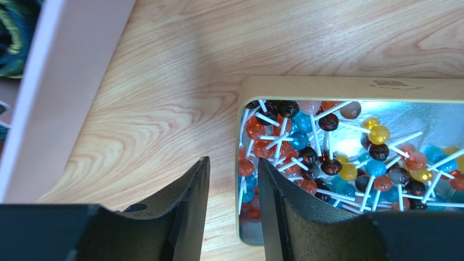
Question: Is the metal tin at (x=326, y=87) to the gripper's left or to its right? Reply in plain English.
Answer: Right, I think.

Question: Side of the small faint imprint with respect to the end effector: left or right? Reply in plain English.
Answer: Going by the photo, right.

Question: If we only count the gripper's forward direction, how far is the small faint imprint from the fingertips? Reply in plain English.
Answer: About 3.6 cm along the axis.

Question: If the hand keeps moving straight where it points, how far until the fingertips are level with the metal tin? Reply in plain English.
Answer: Something like 2.8 cm.

